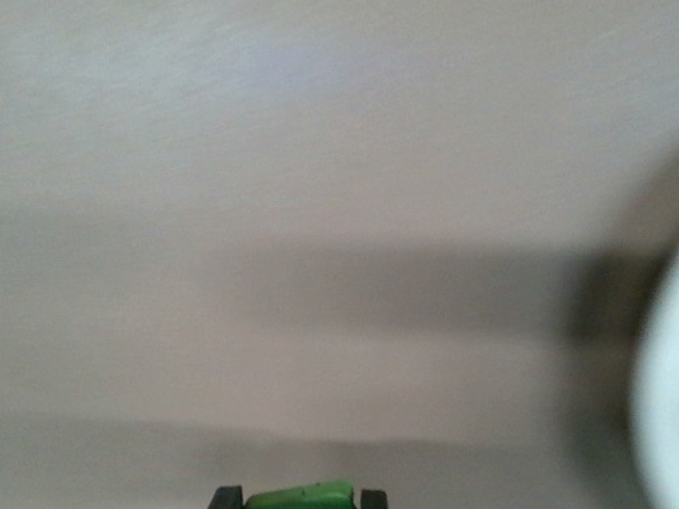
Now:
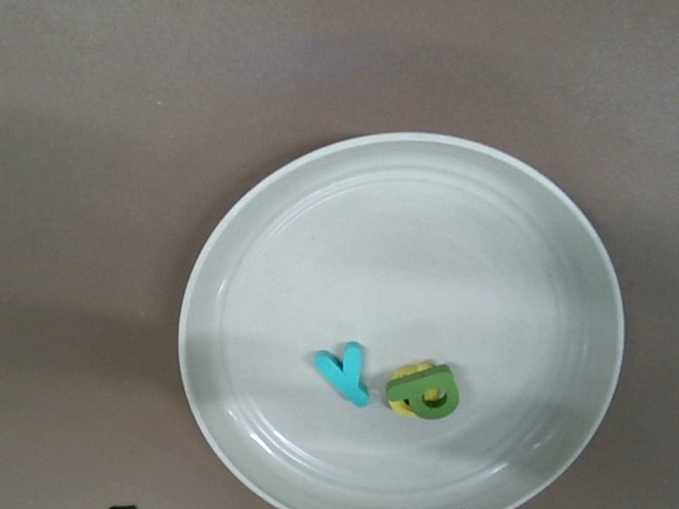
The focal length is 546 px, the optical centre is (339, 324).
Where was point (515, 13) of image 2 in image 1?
out of view
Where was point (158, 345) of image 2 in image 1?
[552, 377]
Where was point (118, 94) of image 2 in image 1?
[547, 32]
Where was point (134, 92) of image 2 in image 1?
[569, 26]
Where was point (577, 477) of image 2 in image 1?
out of view
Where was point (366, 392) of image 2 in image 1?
out of view
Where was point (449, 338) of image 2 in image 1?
out of view
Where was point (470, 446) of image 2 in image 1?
out of view
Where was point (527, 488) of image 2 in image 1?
out of view
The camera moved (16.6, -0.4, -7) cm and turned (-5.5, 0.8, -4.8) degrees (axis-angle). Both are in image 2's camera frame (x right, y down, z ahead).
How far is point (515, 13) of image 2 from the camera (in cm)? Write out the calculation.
In image 1: out of view, so can't triangulate
Estimated depth ~ 21.6 cm
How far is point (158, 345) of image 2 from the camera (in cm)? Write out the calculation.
In image 1: (552, 377)
Lens distortion: small
With the camera's turn undone = (552, 377) rotated by (5.5, -0.8, 4.8) degrees = (539, 341)
Shift in x = 539 - 158 = 381 px
Pixels from centre = 539 - 339 = 200 px
Depth = (focal length * move right - pixels from centre * move ahead) / shift = (546 * 16.6 - 200 * (-7)) / 381 = (9063.6 - (-1400)) / 381 = 10463.6 / 381 = 27.5 cm
